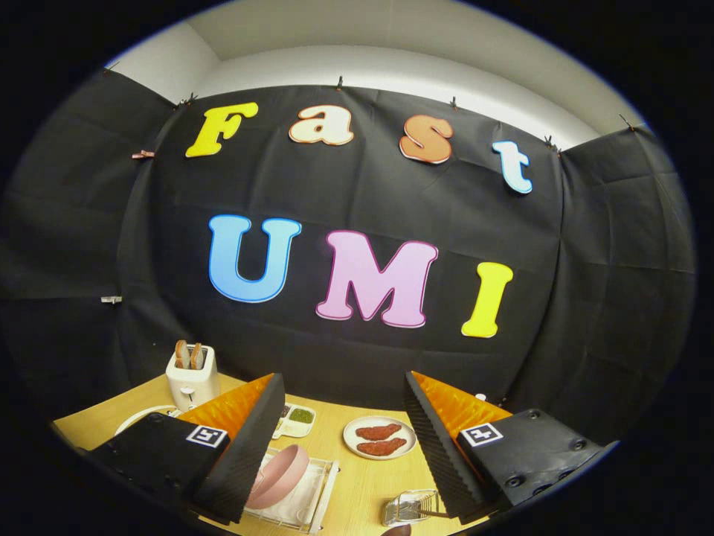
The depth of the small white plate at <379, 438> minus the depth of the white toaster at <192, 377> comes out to 66 mm.
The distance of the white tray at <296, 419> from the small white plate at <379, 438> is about 231 mm.
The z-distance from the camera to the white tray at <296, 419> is 522 mm.
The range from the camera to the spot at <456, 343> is 760 mm.
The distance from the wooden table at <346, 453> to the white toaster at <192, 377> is 425 mm.
